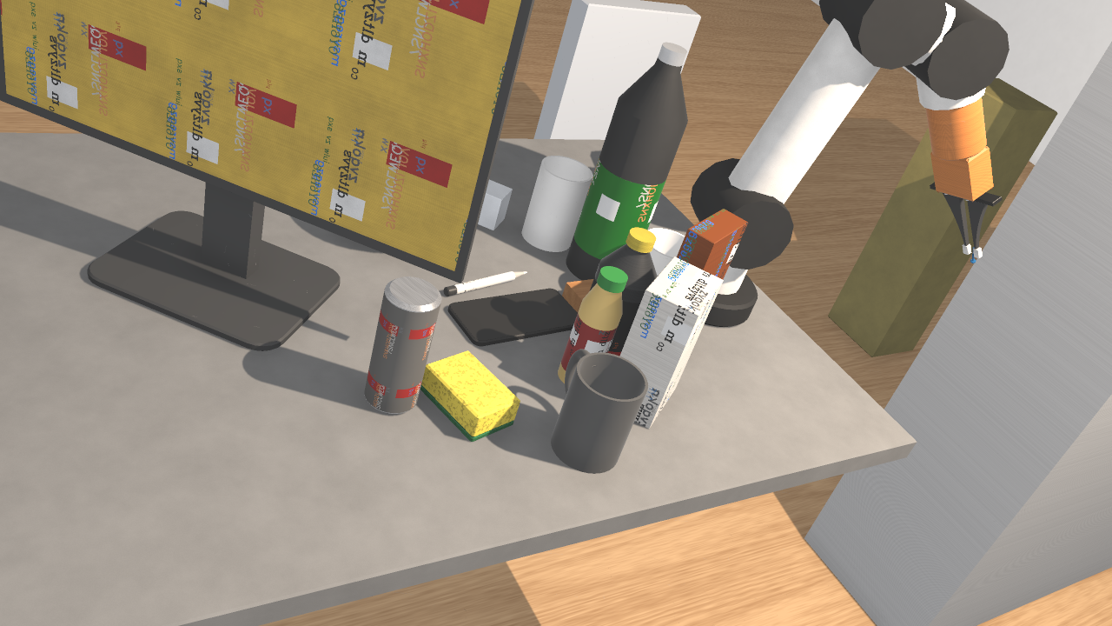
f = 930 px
the bottle seen at (x=632, y=163) distance from lens (cm) ... 111.3
point (x=321, y=149) camera depth (cm) ... 89.4
less depth (the box seen at (x=668, y=330) vs the marker seen at (x=481, y=283)) ... box
est. distance the box seen at (x=668, y=330) to the bottle seen at (x=632, y=163) (cm) ... 26.1
point (x=157, y=262) depth value (cm) ... 99.6
